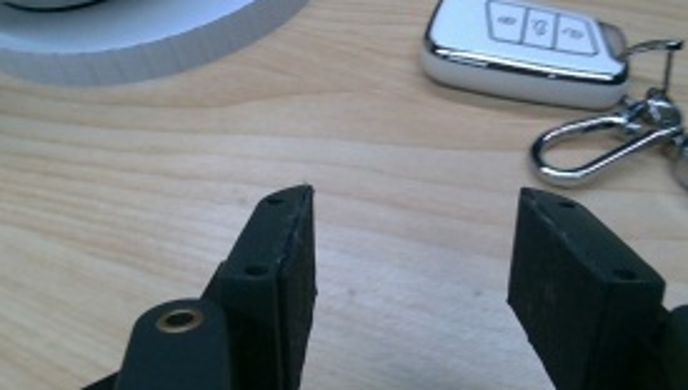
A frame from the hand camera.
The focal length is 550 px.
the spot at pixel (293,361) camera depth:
7.9 centimetres
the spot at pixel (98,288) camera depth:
15.4 centimetres
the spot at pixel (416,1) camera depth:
21.9 centimetres
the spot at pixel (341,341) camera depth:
13.8 centimetres
